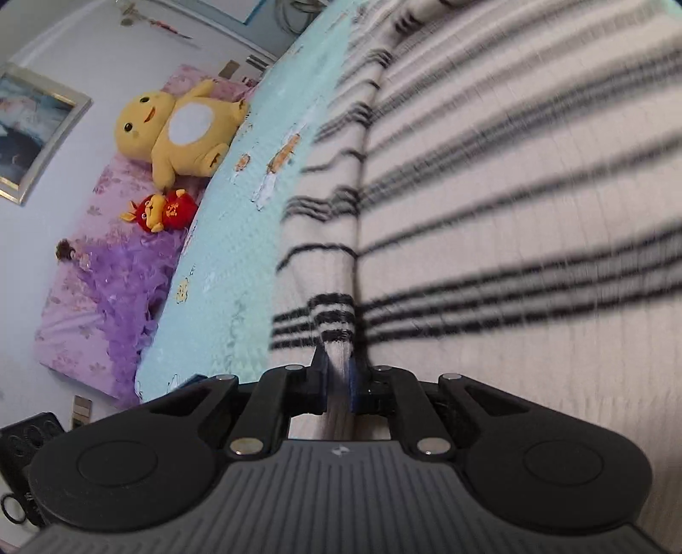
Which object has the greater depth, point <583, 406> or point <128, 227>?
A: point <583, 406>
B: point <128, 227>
B
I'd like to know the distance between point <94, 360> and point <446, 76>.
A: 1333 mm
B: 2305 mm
A
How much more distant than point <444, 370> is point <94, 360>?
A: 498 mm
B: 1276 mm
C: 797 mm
C
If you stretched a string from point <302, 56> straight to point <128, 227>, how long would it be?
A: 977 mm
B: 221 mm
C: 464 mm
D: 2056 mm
A
